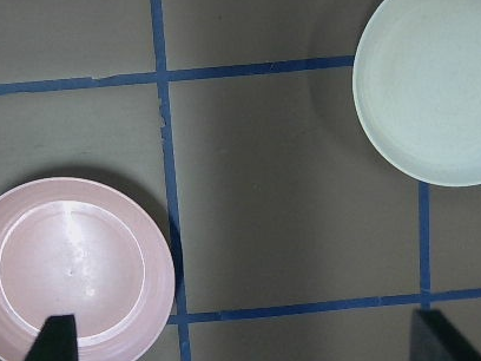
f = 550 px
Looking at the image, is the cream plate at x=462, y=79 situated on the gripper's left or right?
Right

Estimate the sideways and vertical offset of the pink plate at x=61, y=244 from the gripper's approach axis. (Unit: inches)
5.7in left, then 3.7in down

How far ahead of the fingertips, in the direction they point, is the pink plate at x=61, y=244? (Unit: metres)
0.361m

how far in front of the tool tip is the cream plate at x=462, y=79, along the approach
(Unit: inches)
13.9in

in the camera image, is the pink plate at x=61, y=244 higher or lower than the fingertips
Higher

